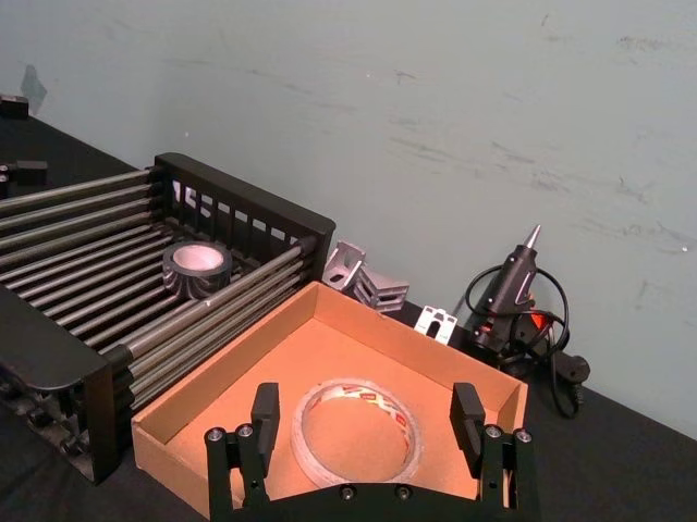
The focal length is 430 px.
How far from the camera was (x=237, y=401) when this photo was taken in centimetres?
30.9

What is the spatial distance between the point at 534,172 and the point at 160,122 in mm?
483

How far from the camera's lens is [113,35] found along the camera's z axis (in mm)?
565

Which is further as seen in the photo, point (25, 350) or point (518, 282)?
point (518, 282)

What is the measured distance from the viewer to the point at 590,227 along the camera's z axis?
0.373 meters

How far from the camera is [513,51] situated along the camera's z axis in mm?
354

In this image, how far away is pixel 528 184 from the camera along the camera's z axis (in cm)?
38.5

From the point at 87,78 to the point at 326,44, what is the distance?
40.9 centimetres

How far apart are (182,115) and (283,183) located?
0.174 meters

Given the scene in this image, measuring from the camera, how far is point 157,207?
0.461 metres

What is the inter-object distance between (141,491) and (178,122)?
1.538ft

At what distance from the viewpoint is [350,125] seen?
450mm

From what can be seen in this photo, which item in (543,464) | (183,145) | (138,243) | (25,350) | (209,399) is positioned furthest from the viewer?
(183,145)

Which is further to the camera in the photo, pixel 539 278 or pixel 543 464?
pixel 539 278

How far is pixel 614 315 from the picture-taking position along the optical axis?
15.29 inches

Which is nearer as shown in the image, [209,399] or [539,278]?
[209,399]

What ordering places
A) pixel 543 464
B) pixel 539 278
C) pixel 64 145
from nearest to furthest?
pixel 543 464
pixel 539 278
pixel 64 145

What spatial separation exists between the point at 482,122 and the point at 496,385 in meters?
0.230

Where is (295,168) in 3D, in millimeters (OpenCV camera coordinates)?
(-65, -116, 502)

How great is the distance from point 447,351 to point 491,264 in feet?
0.385

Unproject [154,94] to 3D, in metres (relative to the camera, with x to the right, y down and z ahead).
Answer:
(-0.264, -0.232, 0.569)

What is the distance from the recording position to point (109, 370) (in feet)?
0.685

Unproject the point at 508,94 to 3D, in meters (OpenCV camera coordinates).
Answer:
(0.135, -0.150, 0.367)
